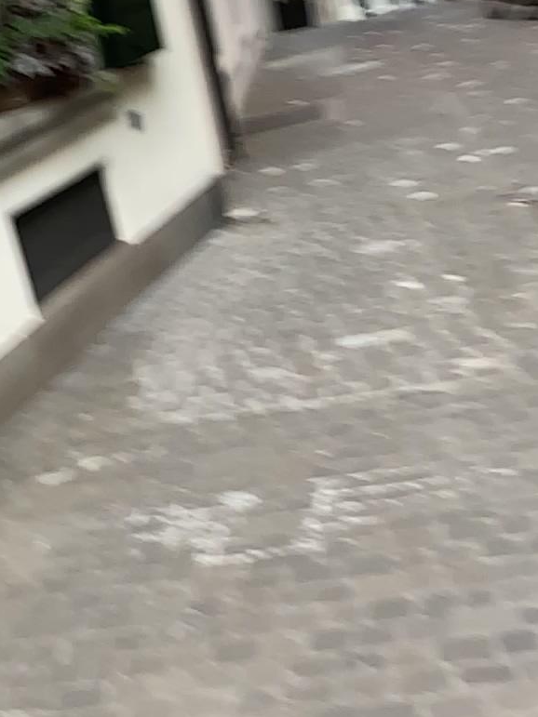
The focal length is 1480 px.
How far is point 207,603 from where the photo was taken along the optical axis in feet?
10.7

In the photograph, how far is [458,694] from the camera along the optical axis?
273 centimetres

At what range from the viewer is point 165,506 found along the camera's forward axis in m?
3.86

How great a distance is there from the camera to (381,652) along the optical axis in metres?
2.93

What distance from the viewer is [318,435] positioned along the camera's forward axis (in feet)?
13.8
